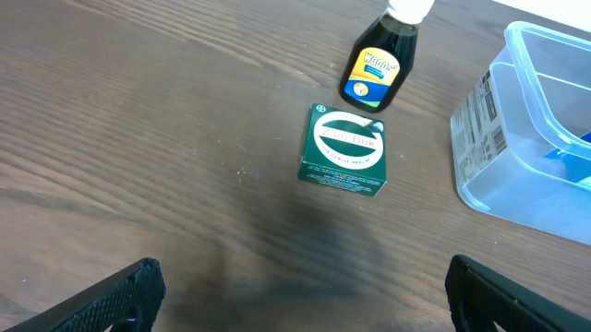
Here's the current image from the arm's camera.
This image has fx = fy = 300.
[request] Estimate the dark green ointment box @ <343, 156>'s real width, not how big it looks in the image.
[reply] About 6.3 cm, judging by the image.
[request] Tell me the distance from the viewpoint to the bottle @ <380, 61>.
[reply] Estimated at 24.7 cm.
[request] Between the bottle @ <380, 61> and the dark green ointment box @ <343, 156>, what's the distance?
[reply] About 9.0 cm.
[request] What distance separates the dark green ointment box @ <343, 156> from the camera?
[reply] Depth: 22.4 cm.
